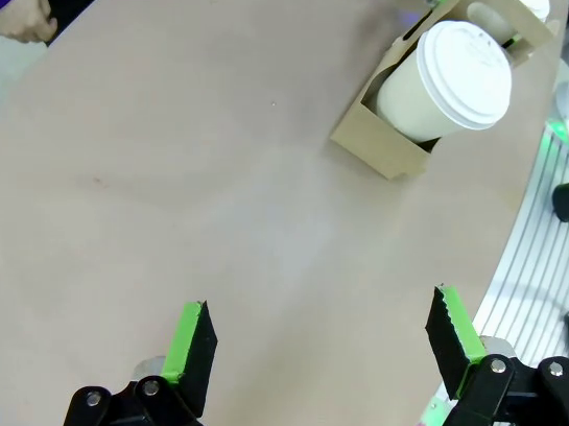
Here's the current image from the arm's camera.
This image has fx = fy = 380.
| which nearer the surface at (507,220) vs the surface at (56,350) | The surface at (56,350). |
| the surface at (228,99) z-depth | 40 cm. |
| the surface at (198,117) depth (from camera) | 39 cm. |
